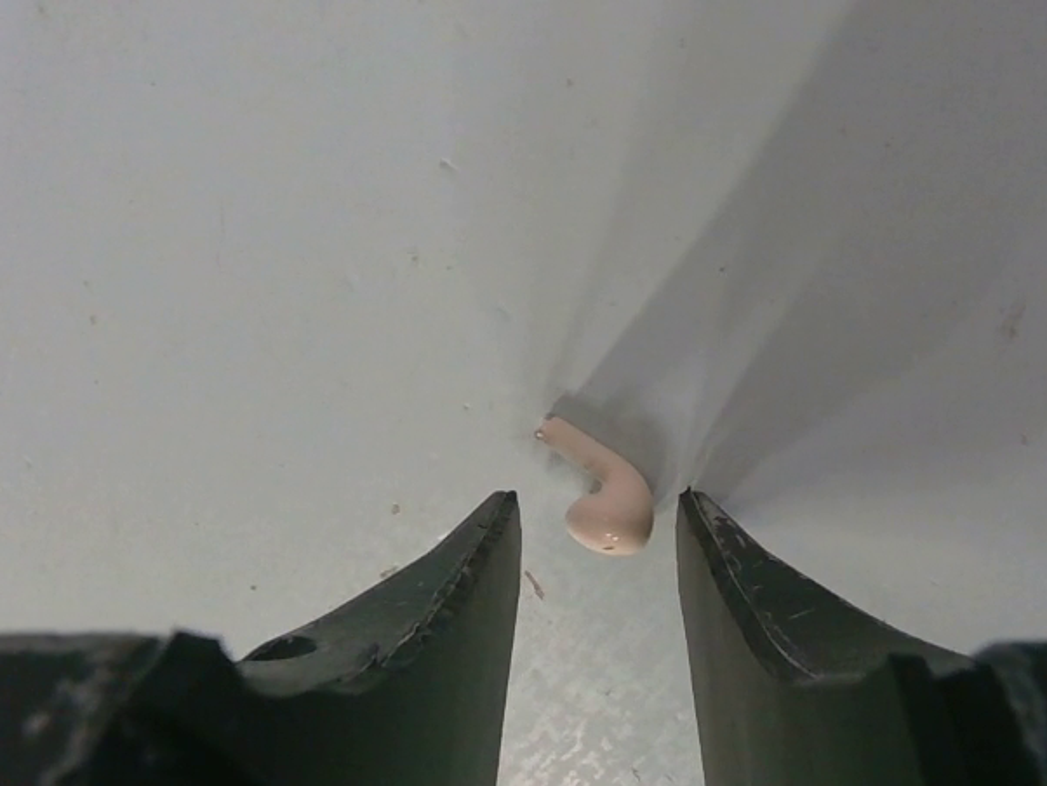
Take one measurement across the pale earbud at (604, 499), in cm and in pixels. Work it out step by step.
Physical size ≈ 2.7 cm
Opposite edges: (582, 432), (623, 554)
Apparent size = √((623 - 582)² + (554 - 432)²) = 129 px
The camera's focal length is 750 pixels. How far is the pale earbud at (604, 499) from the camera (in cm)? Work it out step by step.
Distance = focal length · physical size / apparent size = 750 · 2.7 / 129 = 15.7 cm
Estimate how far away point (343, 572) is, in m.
0.182
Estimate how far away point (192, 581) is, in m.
0.198
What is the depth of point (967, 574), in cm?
14.0
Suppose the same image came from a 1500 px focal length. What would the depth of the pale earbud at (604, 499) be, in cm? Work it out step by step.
Distance = focal length · physical size / apparent size = 1500 · 2.7 / 129 = 31.4 cm
